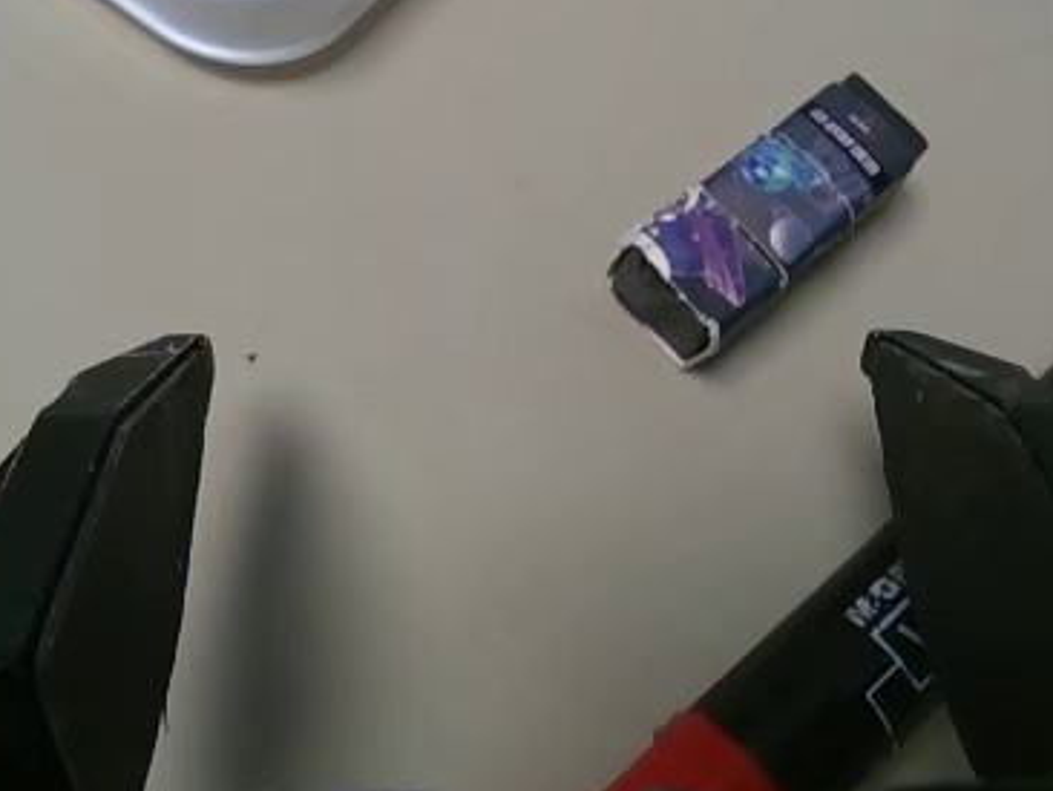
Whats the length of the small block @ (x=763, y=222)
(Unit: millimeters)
45 millimeters.
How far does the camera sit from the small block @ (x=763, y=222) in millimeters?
142 millimeters.
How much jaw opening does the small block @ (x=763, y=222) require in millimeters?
16 millimeters.
